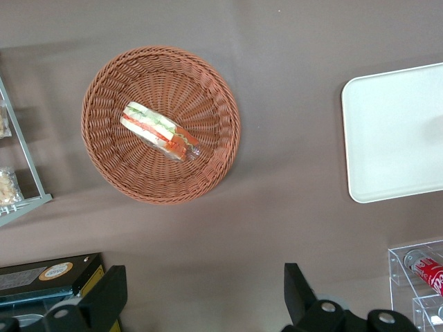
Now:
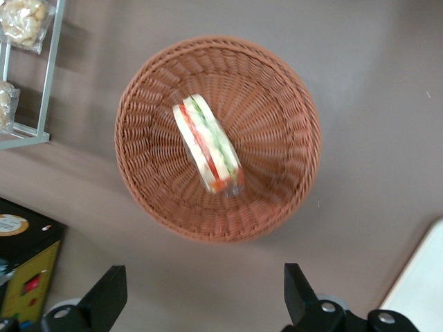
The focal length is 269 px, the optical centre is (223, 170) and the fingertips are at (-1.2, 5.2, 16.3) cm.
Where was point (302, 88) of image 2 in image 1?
[190, 55]
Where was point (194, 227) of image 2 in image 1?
[183, 191]
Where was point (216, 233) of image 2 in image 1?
[199, 186]
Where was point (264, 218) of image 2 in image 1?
[225, 156]
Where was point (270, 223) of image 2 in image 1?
[229, 155]
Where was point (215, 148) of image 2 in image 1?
[157, 124]
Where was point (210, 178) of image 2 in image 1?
[162, 143]
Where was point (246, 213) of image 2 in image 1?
[213, 162]
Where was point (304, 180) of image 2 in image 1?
[232, 114]
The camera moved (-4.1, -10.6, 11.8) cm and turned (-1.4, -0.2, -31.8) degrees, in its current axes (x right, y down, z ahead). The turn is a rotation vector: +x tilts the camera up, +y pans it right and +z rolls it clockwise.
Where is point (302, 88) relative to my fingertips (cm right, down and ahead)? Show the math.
Match in image 1: (190, 55)
Lens distortion: small
Corrected for the turn = (190, 55) rotated by (1.4, 0.2, 31.8) degrees = (259, 48)
Shift in x = 259 - 302 = -43 px
Pixels from centre = 259 - 223 = 36 px
Depth = (focal length * move right - pixels from centre * move ahead) / shift = (269 * (-4.1) - 36 * 11.8) / (-43) = (-1102.9 - 424.8) / (-43) = -1527.7 / (-43) = 35.5 cm
Right of the camera = (x - centre x) * depth / focal length = (302 - 223) * 35.5 / 269 = 10.4 cm
Down from the camera = (y - centre y) * depth / focal length = (88 - 170) * 35.5 / 269 = -10.8 cm
From the fingertips = (right, down, depth) - fingertips = (10.4, -10.8, 35.5) - (-1.2, 5.2, 16.3) = (11.6, -16.0, 19.2) cm
Would the fingertips close on that exact spot? no
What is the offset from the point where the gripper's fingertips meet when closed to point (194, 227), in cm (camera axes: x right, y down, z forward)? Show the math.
Match in image 1: (183, 191)
Lens distortion: small
Corrected for the turn = (183, 191) rotated by (1.4, 0.2, 31.8) degrees = (181, 161)
Shift in y = 161 - 227 = -66 px
Pixels from centre = 161 - 170 = -9 px
Depth = (focal length * move down - pixels from centre * move ahead) / shift = (269 * (-10.6) - (-9) * 11.8) / (-66) = (-2851.4 - (-106.2)) / (-66) = -2745.2 / (-66) = 41.6 cm
Right of the camera = (x - centre x) * depth / focal length = (194 - 223) * 41.6 / 269 = -4.5 cm
Down from the camera = (y - centre y) * depth / focal length = (227 - 170) * 41.6 / 269 = 8.8 cm
From the fingertips = (right, down, depth) - fingertips = (-4.5, 8.8, 41.6) - (-1.2, 5.2, 16.3) = (-3.3, 3.6, 25.3) cm
Would the fingertips close on that exact spot? no
